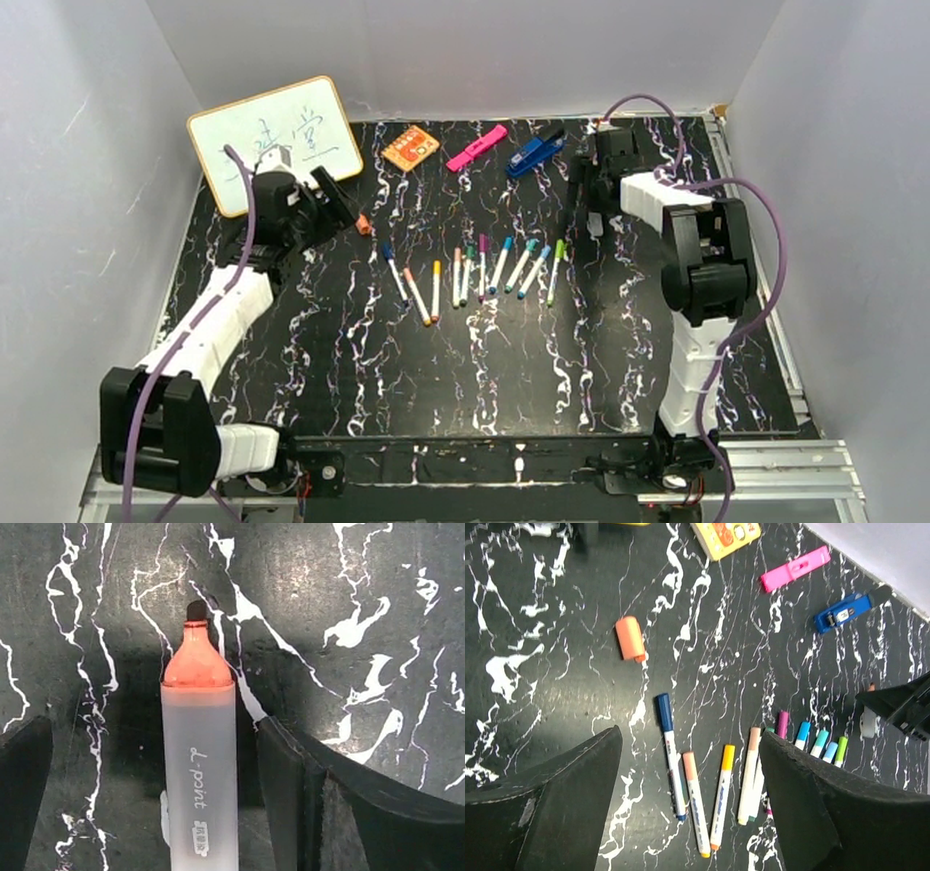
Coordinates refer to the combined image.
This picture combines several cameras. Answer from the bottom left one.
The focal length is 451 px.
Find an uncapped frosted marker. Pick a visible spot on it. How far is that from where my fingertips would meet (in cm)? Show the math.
Where the fingertips would meet: at (154, 724), depth ≈ 14.9 cm
Uncapped frosted marker: at (199, 796), depth ≈ 14.6 cm
Ahead = object depth - fingertip depth = 14.6 - 14.9 = -0.3 cm
Right of the fingertips ≈ 1.5 cm
Down from the fingertips ≈ 2.3 cm
Total distance = √(ahead² + right² + down²) = √((-0.3)² + 1.5² + 2.3²) = 2.8 cm
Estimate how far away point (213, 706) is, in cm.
13.9
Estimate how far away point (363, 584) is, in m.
0.141
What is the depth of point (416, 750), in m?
0.150
